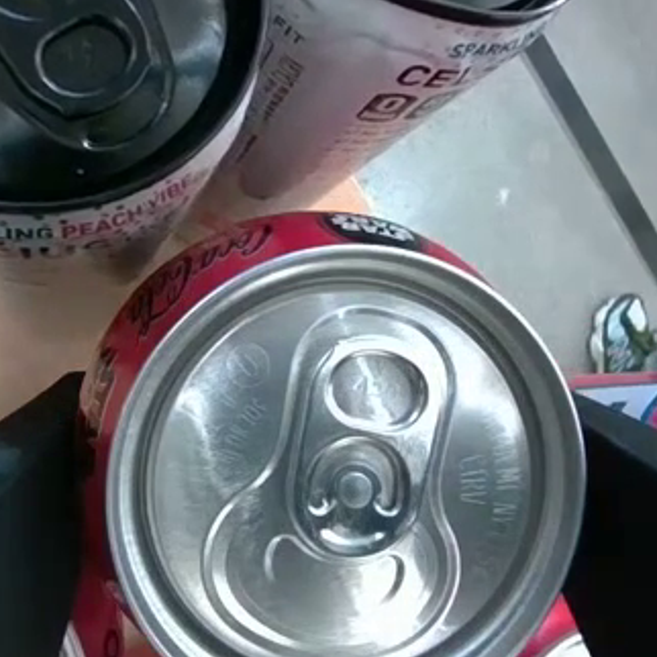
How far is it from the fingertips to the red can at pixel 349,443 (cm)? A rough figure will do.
About 3 cm

